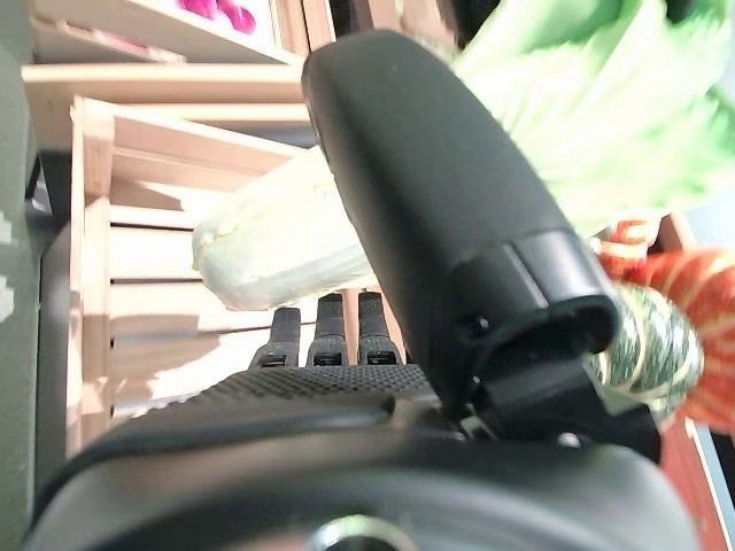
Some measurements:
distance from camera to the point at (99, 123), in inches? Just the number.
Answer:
13
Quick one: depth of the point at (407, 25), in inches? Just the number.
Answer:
19
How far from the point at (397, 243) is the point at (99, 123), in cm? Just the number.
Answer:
40
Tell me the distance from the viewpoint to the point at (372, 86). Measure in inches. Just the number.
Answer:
3
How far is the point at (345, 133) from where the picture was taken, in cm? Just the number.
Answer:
8
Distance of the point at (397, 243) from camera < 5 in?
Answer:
yes
